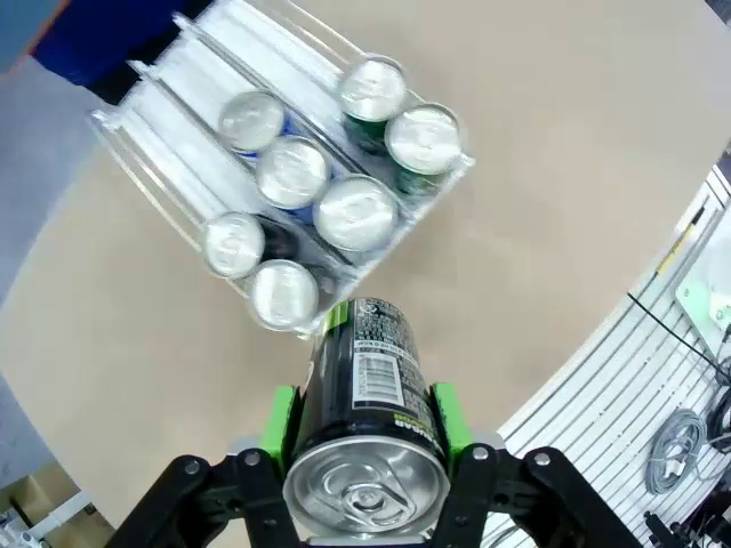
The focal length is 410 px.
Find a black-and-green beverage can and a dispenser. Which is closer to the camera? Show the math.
Black-and-green beverage can: pixel (367, 441), depth ≈ 10.0 cm
Dispenser: pixel (193, 69), depth ≈ 42.0 cm
Depths: 10.0 < 42.0
Answer: black-and-green beverage can
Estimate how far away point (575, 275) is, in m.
0.397
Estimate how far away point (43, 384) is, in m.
0.455
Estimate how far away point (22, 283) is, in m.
0.456
